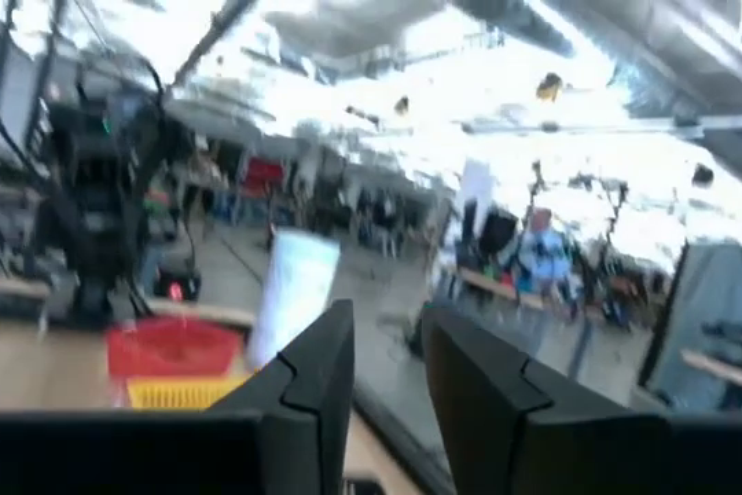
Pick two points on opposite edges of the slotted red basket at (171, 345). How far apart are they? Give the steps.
Physical size: about 16.8 cm
Edges: (108, 348), (241, 344)
Apparent size = sqrt((241 - 108)^2 + (348 - 344)^2) = 133 px
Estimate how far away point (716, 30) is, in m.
2.749
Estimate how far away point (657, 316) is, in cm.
404.8
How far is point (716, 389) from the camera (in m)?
3.481
